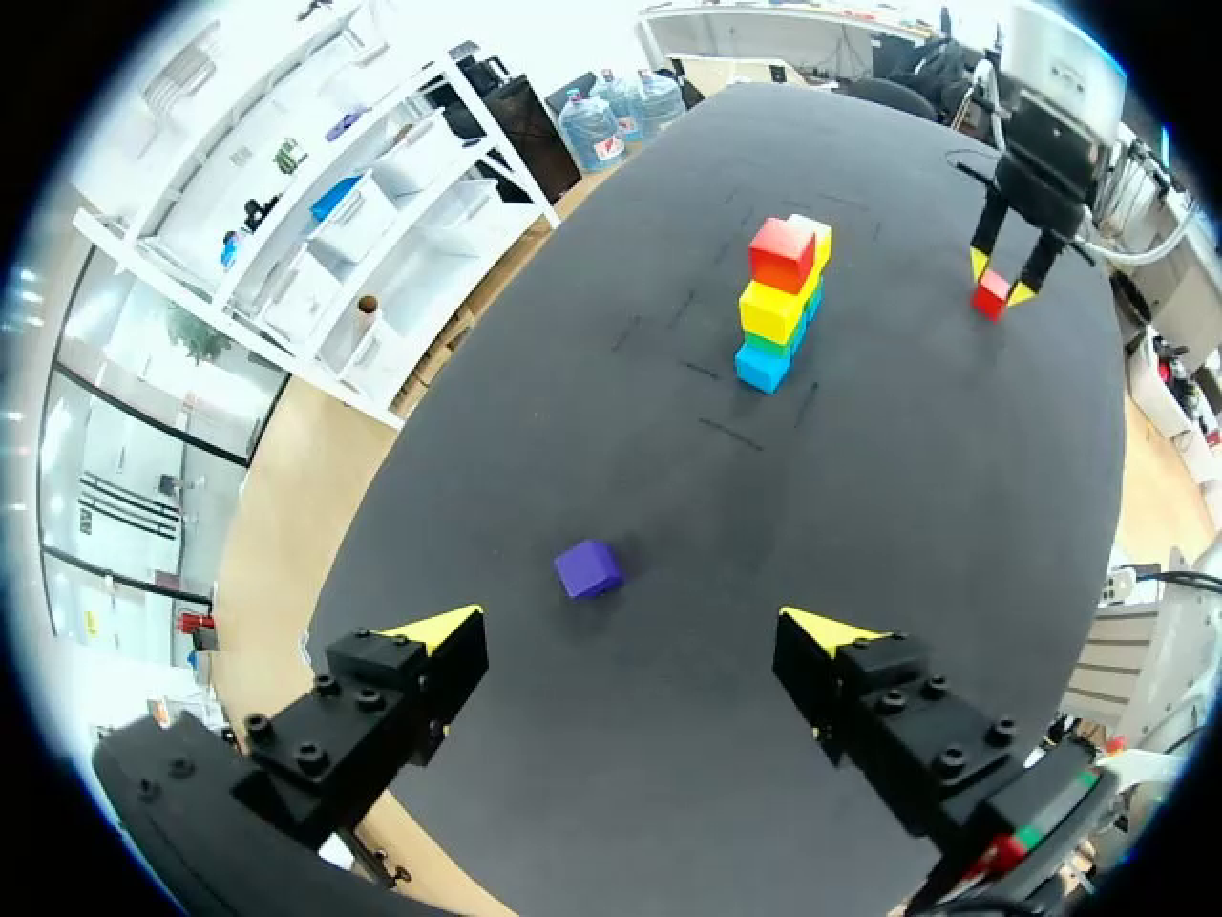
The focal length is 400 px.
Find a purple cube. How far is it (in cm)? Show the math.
Pixel: (587, 566)
Edge pixels: (578, 543), (598, 594)
Apparent span = √((598 − 578)² + (594 − 543)²) = 55 px
Physical span ≈ 3.7 cm
Distance = focal length × physical span / apparent span = 400 × 3.7 / 55 = 26.9 cm
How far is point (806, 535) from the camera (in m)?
0.246
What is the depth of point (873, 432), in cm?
24.9
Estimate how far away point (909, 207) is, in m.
0.289
